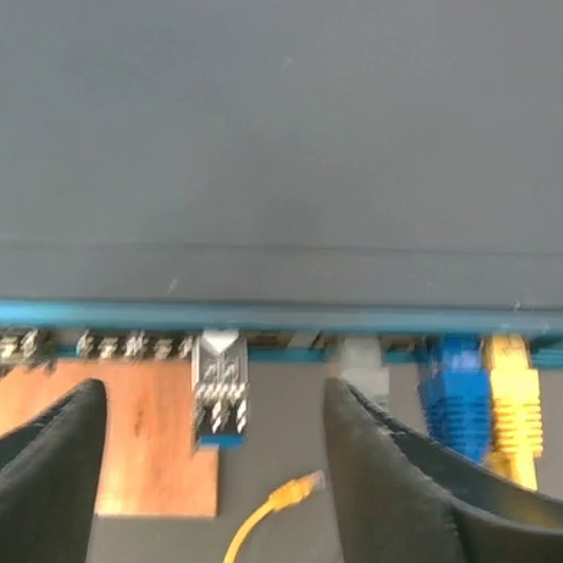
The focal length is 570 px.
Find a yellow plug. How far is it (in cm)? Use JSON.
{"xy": [516, 428], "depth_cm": 14.9}
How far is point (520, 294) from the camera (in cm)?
14.7
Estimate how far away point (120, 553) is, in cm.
38.9
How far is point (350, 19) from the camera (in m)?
0.18
